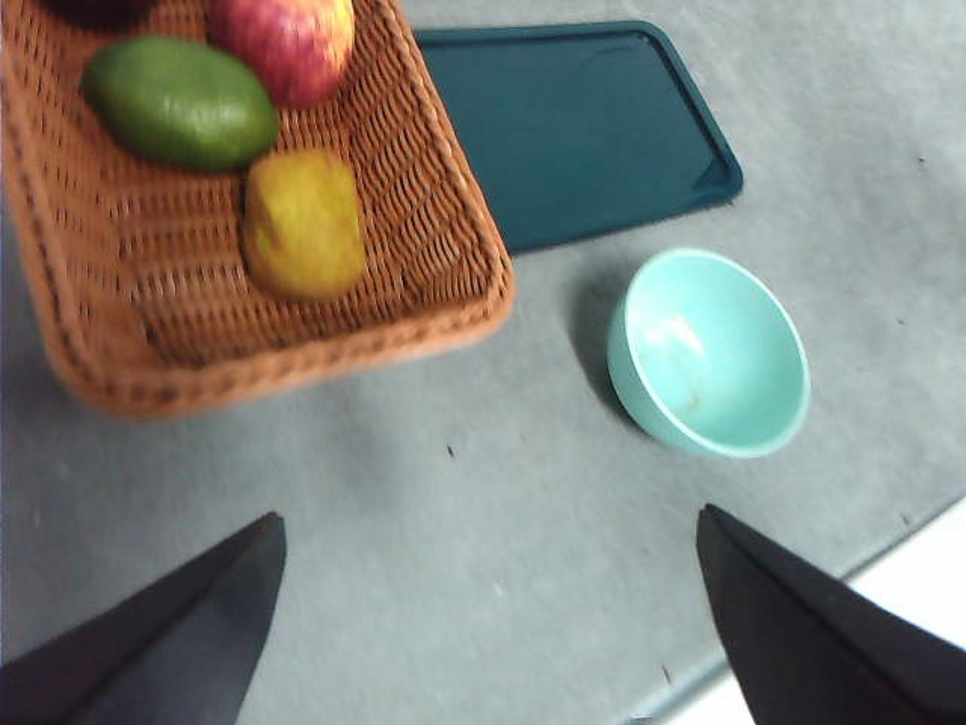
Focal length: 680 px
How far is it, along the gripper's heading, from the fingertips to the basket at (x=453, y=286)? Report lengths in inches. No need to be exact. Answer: About 9 inches
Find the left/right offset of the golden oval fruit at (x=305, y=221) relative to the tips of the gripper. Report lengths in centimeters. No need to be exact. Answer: 9 centimeters left
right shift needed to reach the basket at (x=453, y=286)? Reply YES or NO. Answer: NO
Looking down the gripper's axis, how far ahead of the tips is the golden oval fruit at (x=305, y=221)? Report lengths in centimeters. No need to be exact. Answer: About 20 centimeters
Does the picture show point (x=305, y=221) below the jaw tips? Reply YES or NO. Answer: NO
